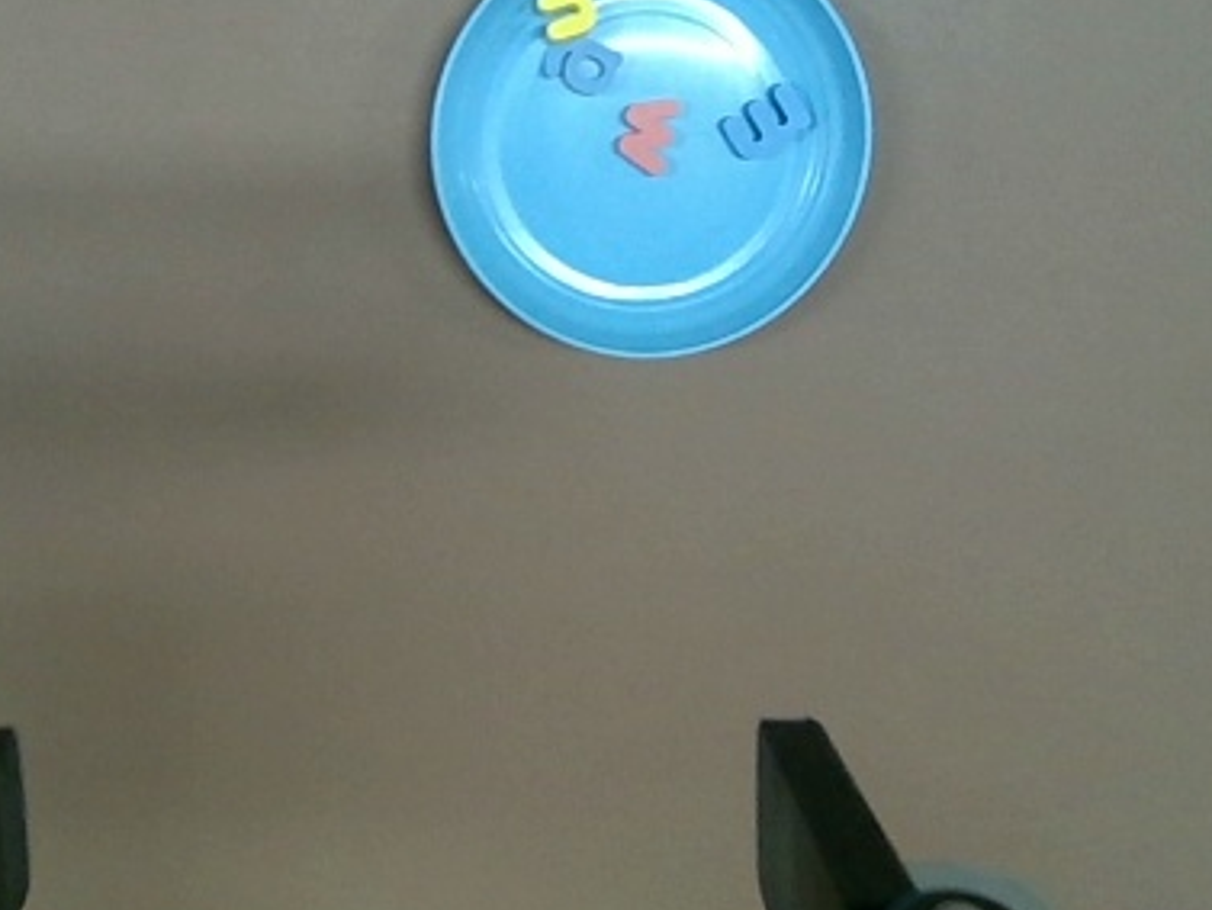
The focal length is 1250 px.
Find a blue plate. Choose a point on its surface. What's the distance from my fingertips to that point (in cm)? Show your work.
Where the fingertips would meet: pixel (394, 741), depth ≈ 16.4 cm
Blue plate: pixel (651, 104), depth ≈ 56.9 cm
Ahead = object depth - fingertip depth = 56.9 - 16.4 = 40.5 cm
Right of the fingertips ≈ 9.1 cm
Down from the fingertips ≈ -14.4 cm
Distance = √(ahead² + right² + down²) = √(40.5² + 9.1² + (-14.4)²) = 43.9 cm
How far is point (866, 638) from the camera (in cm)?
63.0
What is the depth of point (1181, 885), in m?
0.66
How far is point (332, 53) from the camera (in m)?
0.57
